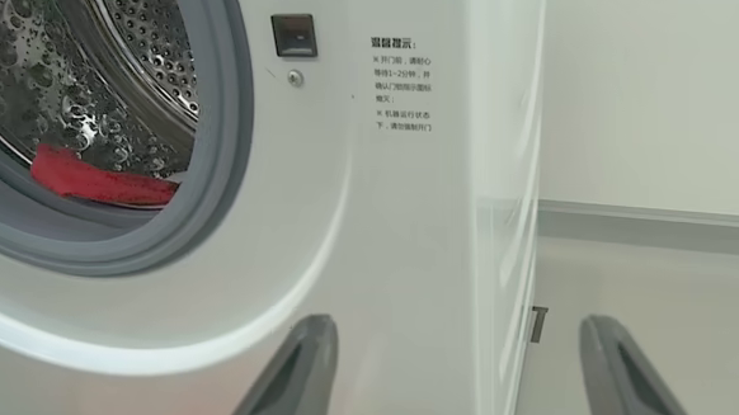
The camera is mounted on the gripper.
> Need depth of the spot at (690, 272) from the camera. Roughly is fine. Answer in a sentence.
The distance between the lens and the spot at (690, 272) is 0.84 metres.
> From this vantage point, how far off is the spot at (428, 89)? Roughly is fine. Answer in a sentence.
The z-distance from the camera to the spot at (428, 89) is 0.29 metres.
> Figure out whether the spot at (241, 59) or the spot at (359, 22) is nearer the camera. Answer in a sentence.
Looking at the spot at (359, 22) and the spot at (241, 59), what sits nearer the lens is the spot at (359, 22).
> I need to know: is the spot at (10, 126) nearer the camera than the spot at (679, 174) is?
Yes
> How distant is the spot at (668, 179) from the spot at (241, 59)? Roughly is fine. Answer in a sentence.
Taking depth into account, the spot at (241, 59) and the spot at (668, 179) are 0.70 metres apart.
